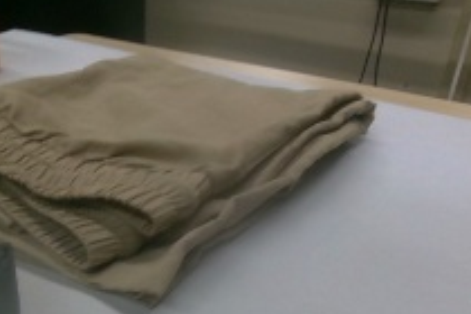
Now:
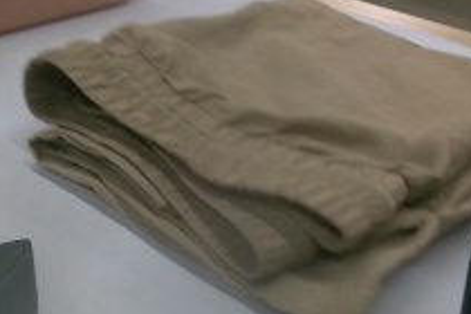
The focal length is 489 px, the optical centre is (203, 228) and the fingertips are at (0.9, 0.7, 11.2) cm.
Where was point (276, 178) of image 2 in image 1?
[100, 185]
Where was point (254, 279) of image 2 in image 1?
[88, 268]
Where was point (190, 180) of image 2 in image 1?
[33, 200]
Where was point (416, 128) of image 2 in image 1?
[227, 141]
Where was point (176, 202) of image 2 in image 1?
[20, 219]
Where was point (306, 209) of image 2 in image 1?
[119, 203]
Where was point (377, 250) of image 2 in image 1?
[189, 232]
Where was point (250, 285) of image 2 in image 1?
[85, 275]
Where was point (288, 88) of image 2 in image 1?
[126, 124]
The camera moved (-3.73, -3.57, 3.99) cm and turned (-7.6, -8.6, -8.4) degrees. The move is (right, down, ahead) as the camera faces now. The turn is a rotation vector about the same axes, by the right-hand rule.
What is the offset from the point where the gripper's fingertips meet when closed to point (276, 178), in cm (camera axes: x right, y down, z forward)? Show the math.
In image 1: (100, 185)
Lens distortion: small
Corrected for the turn = (100, 185) rotated by (7.6, 8.6, 8.4) degrees = (185, 111)
Shift in x = 185 - 276 = -91 px
Pixels from centre = 185 - 203 = -18 px
Depth = (focal length * move right - pixels from centre * move ahead) / shift = (489 * (-3.73) - (-18) * 3.99) / (-91) = (-1823.97 - (-71.82)) / (-91) = -1752.15 / (-91) = 19.3 cm
Right of the camera = (x - centre x) * depth / focal length = (276 - 203) * 19.3 / 489 = 2.9 cm
Down from the camera = (y - centre y) * depth / focal length = (178 - 228) * 19.3 / 489 = -2.0 cm
From the fingertips = (right, down, depth) - fingertips = (2.9, -2.0, 19.3) - (0.9, 0.7, 11.2) = (2.0, -2.7, 8.1) cm
Would closing now pinch that exact spot? no
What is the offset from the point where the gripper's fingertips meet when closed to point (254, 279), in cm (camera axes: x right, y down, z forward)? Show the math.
In image 1: (88, 268)
Lens distortion: small
Corrected for the turn = (88, 268) rotated by (7.6, 8.6, 8.4) degrees = (163, 191)
Shift in x = 163 - 254 = -91 px
Pixels from centre = 163 - 203 = -40 px
Depth = (focal length * move right - pixels from centre * move ahead) / shift = (489 * (-3.73) - (-40) * 3.99) / (-91) = (-1823.97 - (-159.6)) / (-91) = -1664.37 / (-91) = 18.3 cm
Right of the camera = (x - centre x) * depth / focal length = (254 - 203) * 18.3 / 489 = 1.9 cm
Down from the camera = (y - centre y) * depth / focal length = (279 - 228) * 18.3 / 489 = 1.9 cm
From the fingertips = (right, down, depth) - fingertips = (1.9, 1.9, 18.3) - (0.9, 0.7, 11.2) = (1.0, 1.2, 7.1) cm
Would closing now pinch that exact spot? no
